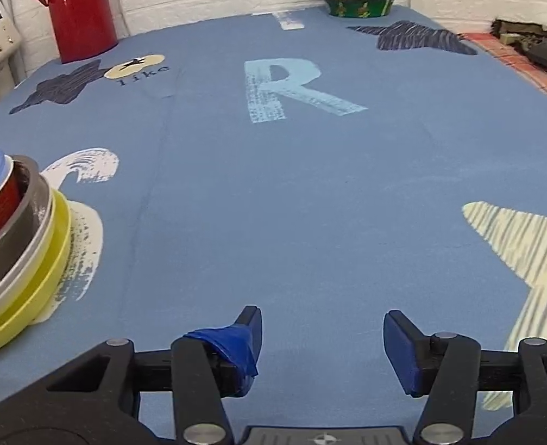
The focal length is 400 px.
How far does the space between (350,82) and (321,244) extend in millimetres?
269

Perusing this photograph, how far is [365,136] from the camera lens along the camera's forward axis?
1.159ft

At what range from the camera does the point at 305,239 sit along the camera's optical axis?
0.864ft

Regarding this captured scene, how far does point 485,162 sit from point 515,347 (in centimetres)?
18.0

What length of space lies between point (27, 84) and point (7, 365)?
70.8 cm

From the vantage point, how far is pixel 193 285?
0.244 metres

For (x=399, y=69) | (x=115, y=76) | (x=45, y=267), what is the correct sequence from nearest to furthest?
(x=45, y=267), (x=399, y=69), (x=115, y=76)

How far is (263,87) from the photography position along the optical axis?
46.6 cm

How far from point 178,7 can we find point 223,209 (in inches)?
28.90

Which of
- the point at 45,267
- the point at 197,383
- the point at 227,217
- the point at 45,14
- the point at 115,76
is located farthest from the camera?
the point at 45,14

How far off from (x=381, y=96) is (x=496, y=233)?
228 mm

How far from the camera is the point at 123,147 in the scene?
397 mm

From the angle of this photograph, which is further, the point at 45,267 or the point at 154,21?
the point at 154,21

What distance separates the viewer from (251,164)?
0.339 m

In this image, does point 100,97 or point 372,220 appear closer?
point 372,220

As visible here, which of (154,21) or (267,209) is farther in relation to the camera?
(154,21)

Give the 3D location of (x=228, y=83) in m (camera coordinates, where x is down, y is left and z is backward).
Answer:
(-0.174, 0.059, -0.491)

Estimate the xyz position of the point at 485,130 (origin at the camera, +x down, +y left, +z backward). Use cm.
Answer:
(-8.8, -20.1, -34.3)

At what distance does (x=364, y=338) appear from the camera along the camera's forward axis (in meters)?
0.202

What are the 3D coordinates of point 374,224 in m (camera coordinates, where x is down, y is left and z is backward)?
(0.002, -0.067, -0.265)

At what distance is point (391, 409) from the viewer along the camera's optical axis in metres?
0.169

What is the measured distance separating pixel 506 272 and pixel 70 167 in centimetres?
40.1

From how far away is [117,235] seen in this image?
289 mm
